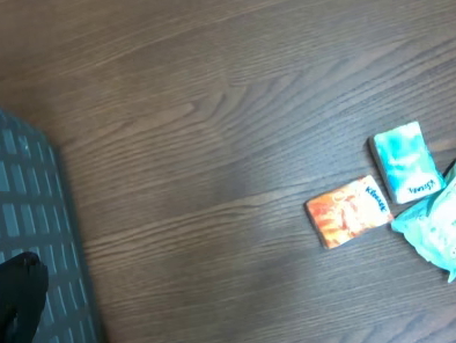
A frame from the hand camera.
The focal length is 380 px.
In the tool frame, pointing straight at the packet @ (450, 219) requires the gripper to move down.
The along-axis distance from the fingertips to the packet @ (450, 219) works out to 8.9 inches.
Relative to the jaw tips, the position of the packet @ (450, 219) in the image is higher.
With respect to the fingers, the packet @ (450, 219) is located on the right.
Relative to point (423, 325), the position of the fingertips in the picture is higher.
